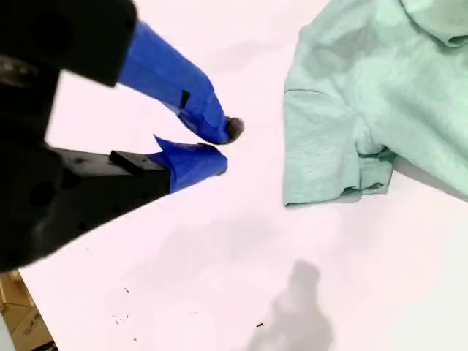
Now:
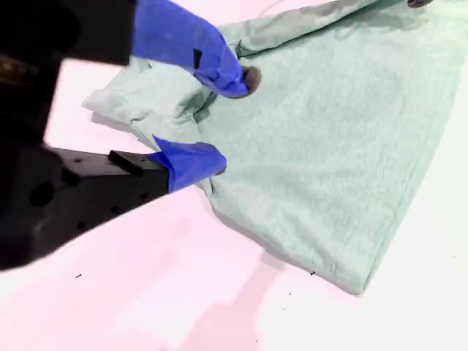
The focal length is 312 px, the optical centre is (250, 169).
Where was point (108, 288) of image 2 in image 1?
out of view
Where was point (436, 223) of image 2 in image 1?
out of view
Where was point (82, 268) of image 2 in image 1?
[266, 316]
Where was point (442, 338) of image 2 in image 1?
out of view
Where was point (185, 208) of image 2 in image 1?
[416, 262]
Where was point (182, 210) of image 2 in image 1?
[411, 265]
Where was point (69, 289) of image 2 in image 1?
[254, 340]
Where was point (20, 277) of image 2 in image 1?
[193, 306]
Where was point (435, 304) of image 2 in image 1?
out of view
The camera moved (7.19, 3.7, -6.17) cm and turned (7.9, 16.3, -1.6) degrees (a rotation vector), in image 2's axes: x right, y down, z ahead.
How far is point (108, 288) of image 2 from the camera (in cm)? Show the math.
Match in image 1: out of view, so can't triangulate
Estimated depth ≈ 20.2 cm
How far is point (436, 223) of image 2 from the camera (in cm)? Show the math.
Match in image 1: out of view, so can't triangulate
Estimated depth ≈ 14.8 cm
